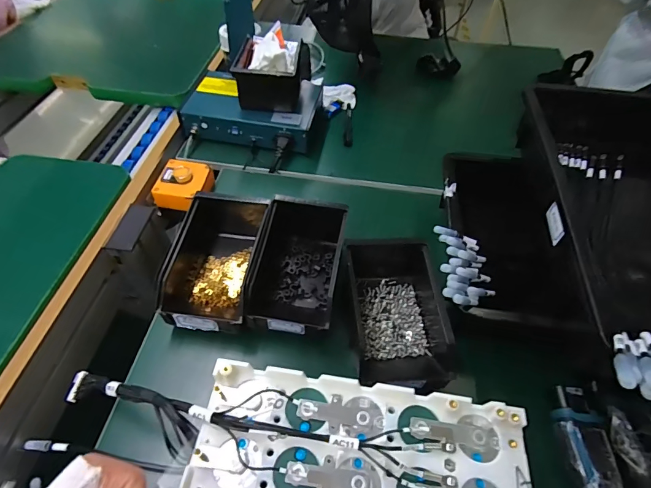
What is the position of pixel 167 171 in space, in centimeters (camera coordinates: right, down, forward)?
(-24.5, -11.2, 60.3)

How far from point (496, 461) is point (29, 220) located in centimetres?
77.3

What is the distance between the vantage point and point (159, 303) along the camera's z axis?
45.1cm

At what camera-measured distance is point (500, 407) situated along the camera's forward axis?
0.288 meters

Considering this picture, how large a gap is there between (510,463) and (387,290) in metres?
0.270

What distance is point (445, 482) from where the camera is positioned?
0.882 ft

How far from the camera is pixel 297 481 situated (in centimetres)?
26.4

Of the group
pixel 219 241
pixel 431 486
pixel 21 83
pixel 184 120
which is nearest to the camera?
pixel 431 486

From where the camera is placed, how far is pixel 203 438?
0.910 ft

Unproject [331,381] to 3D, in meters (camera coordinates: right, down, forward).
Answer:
(0.005, 0.106, 0.303)

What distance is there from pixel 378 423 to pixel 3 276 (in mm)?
730

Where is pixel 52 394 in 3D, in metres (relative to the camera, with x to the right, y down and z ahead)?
(-0.324, 0.179, 0.460)

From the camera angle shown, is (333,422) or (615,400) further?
(615,400)

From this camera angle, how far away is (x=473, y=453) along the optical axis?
0.280 meters

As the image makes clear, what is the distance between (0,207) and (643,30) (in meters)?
1.156

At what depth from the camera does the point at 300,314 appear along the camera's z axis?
0.505m

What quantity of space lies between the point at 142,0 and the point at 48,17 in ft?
2.563

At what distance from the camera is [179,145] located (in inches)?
27.49

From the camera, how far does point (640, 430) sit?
1.298 ft

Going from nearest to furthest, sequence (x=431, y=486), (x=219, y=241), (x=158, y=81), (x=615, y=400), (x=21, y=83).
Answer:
(x=431, y=486) < (x=615, y=400) < (x=219, y=241) < (x=21, y=83) < (x=158, y=81)

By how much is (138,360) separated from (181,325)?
65 millimetres

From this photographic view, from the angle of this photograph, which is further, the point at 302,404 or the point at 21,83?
the point at 21,83

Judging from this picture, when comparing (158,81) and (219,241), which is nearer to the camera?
(219,241)
